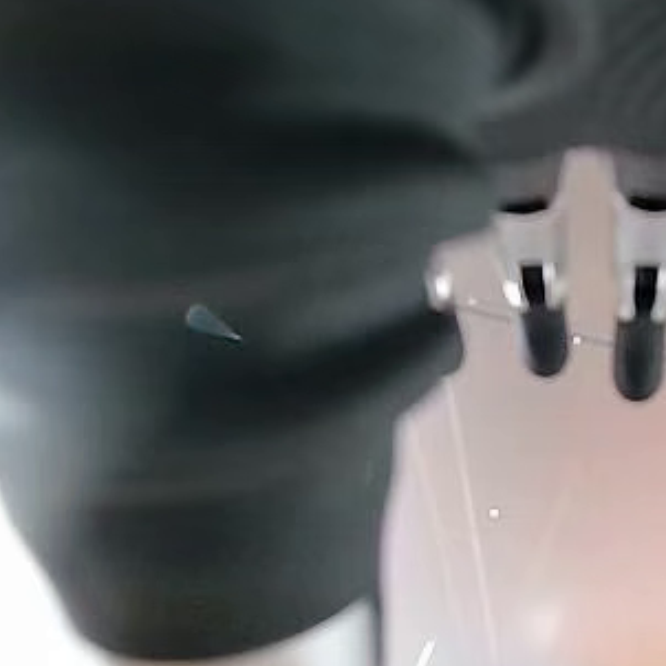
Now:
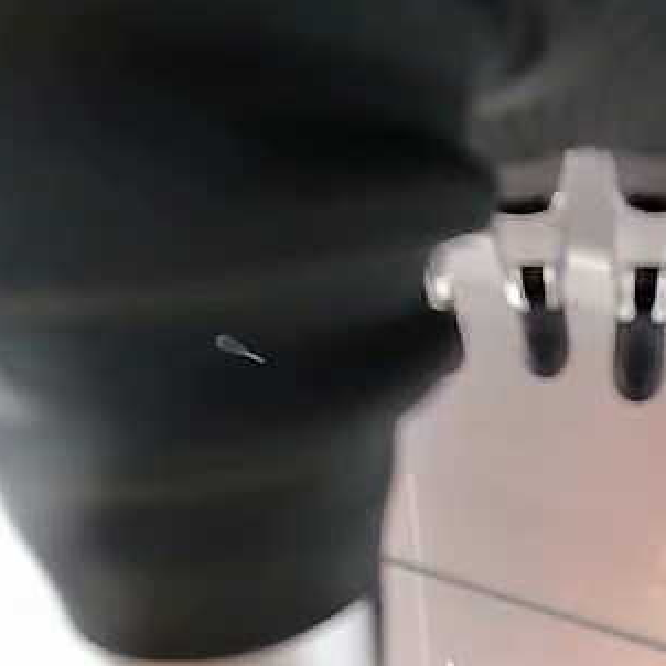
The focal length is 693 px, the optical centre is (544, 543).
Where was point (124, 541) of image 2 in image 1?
on the gripper
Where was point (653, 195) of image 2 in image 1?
on the gripper
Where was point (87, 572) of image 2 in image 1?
on the gripper
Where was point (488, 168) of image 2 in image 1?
on the gripper
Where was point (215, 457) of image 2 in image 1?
on the gripper
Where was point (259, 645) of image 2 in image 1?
on the gripper
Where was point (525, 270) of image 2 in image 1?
on the gripper
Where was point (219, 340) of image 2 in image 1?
on the gripper
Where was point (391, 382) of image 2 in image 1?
on the gripper
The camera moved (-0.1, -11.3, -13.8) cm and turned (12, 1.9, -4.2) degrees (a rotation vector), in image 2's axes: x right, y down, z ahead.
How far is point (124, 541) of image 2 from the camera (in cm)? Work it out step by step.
Same point in image 1: it moves with the camera, so can't triangulate
Depth ≈ 6.4 cm
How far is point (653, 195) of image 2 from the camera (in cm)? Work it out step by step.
Same point in image 1: it moves with the camera, so can't triangulate
Depth ≈ 14.6 cm
